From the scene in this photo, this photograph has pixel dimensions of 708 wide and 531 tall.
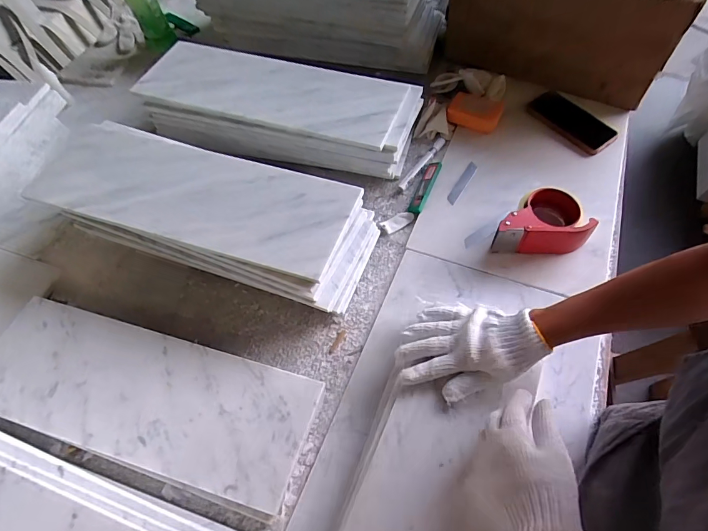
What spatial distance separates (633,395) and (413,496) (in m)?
1.07

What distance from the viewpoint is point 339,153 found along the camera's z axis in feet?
2.25

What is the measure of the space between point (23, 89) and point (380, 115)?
0.67 m

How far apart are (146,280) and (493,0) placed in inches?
30.58

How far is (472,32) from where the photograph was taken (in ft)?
2.52

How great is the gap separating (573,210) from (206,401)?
60.3 cm

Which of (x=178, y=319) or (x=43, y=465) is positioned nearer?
(x=43, y=465)

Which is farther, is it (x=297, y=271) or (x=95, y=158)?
(x=95, y=158)

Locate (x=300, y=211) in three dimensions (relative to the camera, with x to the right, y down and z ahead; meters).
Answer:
(-0.070, -0.074, 0.561)

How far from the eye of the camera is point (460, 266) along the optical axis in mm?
609

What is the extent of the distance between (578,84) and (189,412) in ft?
2.76

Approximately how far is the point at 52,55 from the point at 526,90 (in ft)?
6.74

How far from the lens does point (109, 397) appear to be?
56.0 cm

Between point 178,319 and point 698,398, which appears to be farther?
point 178,319

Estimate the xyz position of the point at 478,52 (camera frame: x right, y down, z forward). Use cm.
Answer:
(25.6, -43.4, 79.9)

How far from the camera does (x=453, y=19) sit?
2.516 feet

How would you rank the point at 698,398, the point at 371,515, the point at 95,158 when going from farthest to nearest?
the point at 95,158, the point at 371,515, the point at 698,398

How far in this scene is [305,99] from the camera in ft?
2.32

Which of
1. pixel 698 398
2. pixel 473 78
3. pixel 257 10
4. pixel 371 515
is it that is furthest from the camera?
pixel 257 10

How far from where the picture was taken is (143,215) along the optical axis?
58.0 cm

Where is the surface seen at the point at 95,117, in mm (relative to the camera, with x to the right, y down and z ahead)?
(-565, -327, 965)

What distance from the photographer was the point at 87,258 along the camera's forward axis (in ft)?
2.33

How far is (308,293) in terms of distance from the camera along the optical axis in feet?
1.71
